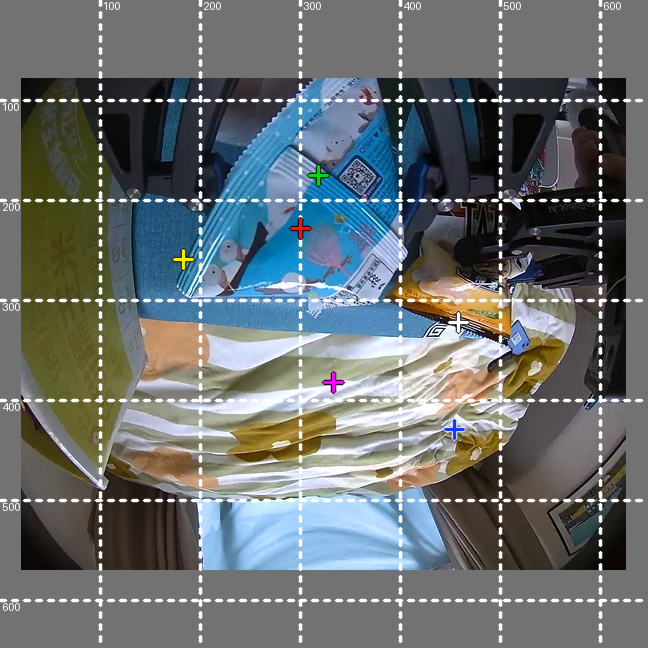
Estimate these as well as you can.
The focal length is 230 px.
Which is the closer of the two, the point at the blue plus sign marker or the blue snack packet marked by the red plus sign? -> blue snack packet marked by the red plus sign
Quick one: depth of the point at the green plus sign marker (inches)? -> 2.8
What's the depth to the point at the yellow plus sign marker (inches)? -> 5.2
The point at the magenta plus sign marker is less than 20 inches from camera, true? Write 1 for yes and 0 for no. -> 1
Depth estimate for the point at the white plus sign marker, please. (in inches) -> 5.7
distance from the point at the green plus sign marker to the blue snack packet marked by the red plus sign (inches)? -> 0.8
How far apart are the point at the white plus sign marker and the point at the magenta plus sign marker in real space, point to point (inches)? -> 12.8
